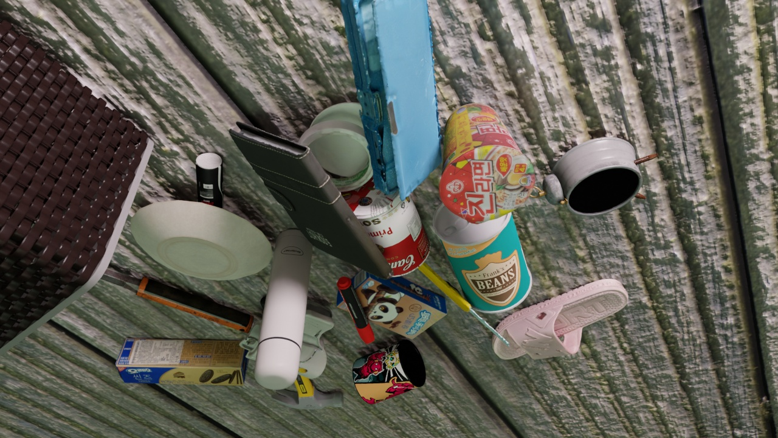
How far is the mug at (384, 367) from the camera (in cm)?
97.1
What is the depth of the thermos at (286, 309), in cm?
71.1
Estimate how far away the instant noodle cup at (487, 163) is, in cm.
62.1
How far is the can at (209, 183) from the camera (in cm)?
69.9
